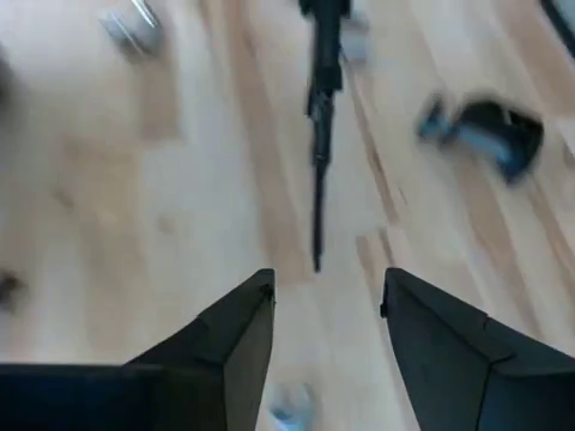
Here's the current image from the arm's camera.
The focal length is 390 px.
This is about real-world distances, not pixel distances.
From point x=483, y=363 to point x=207, y=316 it is 4.9cm.
From point x=280, y=268 to point x=147, y=253 it is 11.4cm.
From point x=42, y=260 to point x=205, y=305 it is 14.7cm.
Of point x=370, y=238 and point x=207, y=316, the more distant from the viewpoint is point x=370, y=238.
